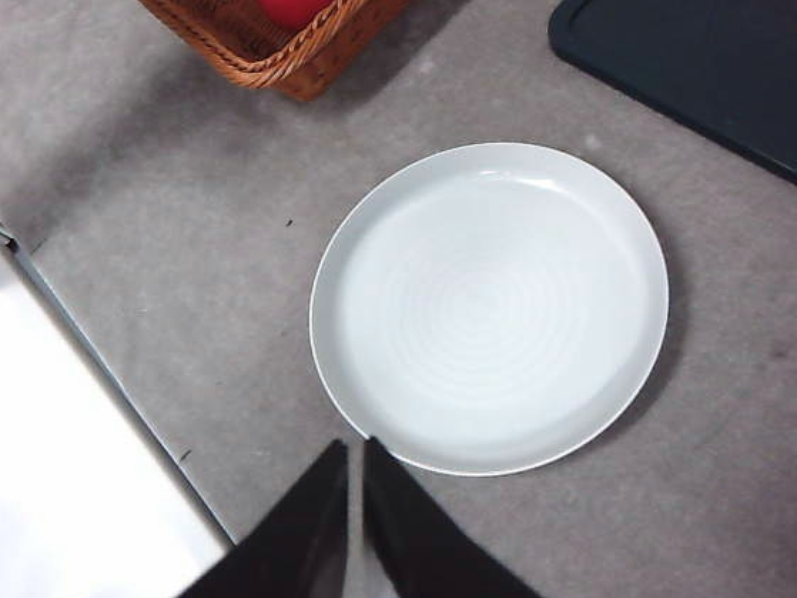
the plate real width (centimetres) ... 18.3
